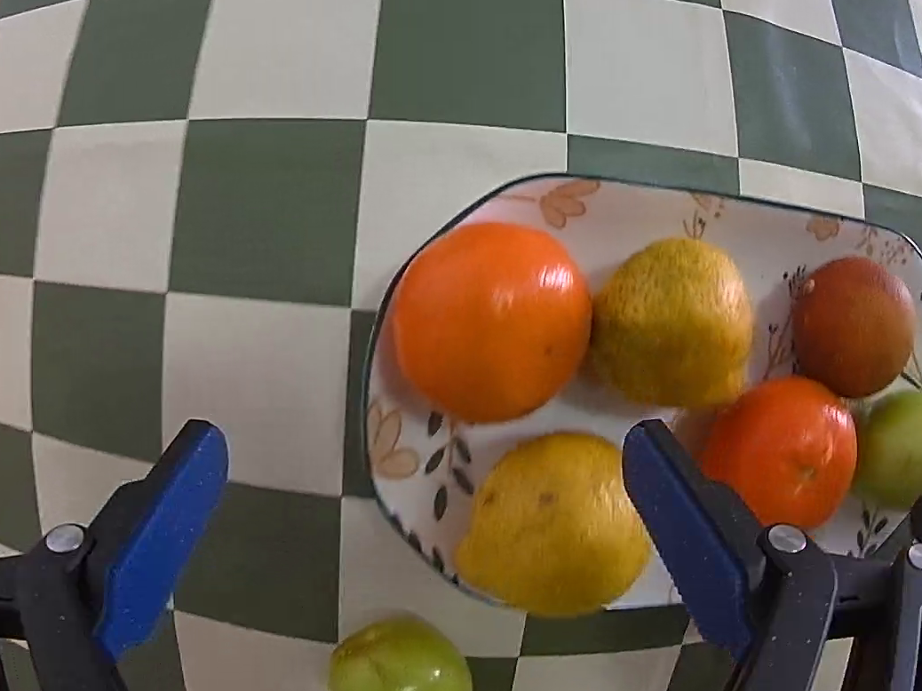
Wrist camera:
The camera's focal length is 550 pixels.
Would the lemon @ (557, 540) have to shift left in the image to move horizontally toward the green fruit @ (399, 680)?
Options: no | yes
yes
If the green fruit @ (399, 680) were pushed straight toward the lemon, which way would it move from the camera's view, left or right?
Options: left | right
right
Cropping in from just one edge, from which edge, top or bottom, would the lemon survive longer than the orange @ (493, 312)?
Options: top | bottom
top
